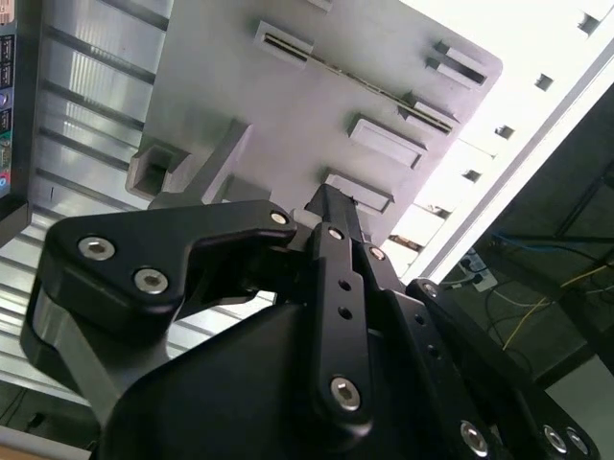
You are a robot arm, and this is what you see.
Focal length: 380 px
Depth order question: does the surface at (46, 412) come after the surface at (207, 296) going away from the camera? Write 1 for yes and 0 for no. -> 1
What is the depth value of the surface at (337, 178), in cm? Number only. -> 29.4
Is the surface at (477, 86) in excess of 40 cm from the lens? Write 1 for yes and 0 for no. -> 0
